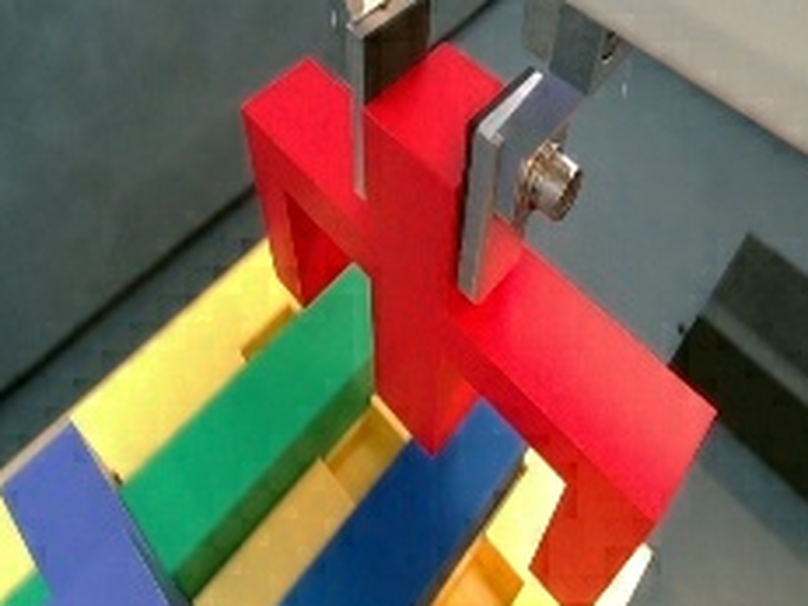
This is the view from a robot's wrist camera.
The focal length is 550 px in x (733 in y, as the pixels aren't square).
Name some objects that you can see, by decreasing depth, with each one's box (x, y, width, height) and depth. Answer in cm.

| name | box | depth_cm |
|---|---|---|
| yellow board | [70, 242, 224, 238] | 26.6 |
| green block | [122, 270, 249, 329] | 22.0 |
| purple block | [0, 427, 136, 165] | 20.0 |

